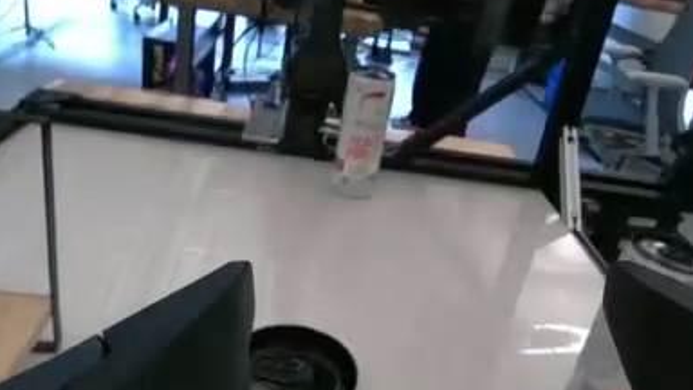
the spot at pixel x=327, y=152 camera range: 33.9 inches
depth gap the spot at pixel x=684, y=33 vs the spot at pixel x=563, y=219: 101.0 inches
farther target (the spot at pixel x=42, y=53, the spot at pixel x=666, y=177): the spot at pixel x=42, y=53
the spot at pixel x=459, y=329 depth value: 21.9 inches
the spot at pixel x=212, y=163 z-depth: 30.7 inches
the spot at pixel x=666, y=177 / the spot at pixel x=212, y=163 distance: 30.5 inches
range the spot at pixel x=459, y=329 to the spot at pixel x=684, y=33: 142.3 inches
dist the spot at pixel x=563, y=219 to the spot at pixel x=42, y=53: 130.0 inches
